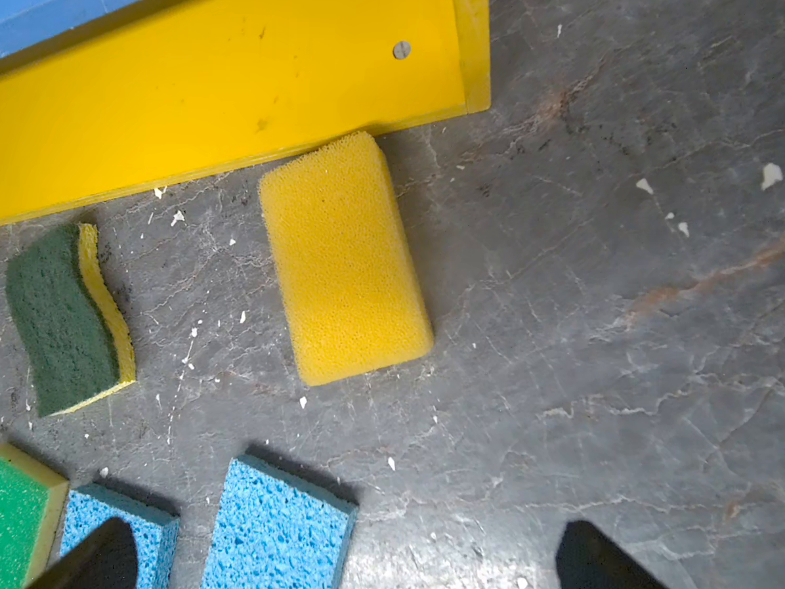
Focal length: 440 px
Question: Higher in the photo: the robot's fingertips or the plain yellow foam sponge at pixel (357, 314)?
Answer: In the photo, the plain yellow foam sponge at pixel (357, 314) appears higher than the robot's fingertips.

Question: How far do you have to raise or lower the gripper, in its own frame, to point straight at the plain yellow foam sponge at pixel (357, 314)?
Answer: Go 24 millimeters down.

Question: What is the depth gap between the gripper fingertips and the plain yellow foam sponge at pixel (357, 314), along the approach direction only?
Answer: Something like 132 millimeters.

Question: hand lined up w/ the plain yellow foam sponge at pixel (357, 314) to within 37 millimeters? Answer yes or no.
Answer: Yes

